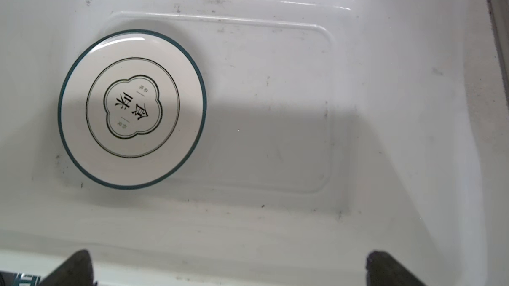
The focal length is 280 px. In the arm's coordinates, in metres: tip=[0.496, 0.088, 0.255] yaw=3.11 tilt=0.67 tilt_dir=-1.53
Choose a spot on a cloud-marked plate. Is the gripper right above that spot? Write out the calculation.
Cloud-marked plate: pixel (131, 112)
Going straight down, the gripper lands at: (235, 194)
Offset right in the image ≈ -0.126 m
Offset up in the image ≈ 0.092 m
Image right, in the arm's axes = (cos(yaw), sin(yaw)) = (cos(3.11), sin(3.11)) = (-1.000, 0.032)
Image up, in the arm's axes = (-sin(yaw), cos(yaw)) = (-0.032, -1.000)
Move = offset right * image right + offset up * image up = -0.126 * (-1.000, 0.032) + 0.092 * (-0.032, -1.000) = (0.123, -0.096) m
Target = tip + move = (0.496, 0.088) + (0.123, -0.096) = (0.619, -0.008) m
Distance to move = sqrt(0.123^2 + (-0.096)^2) = 0.156 m
Lined up (within 0.02 m)? 0.156 >= 0.02, so no
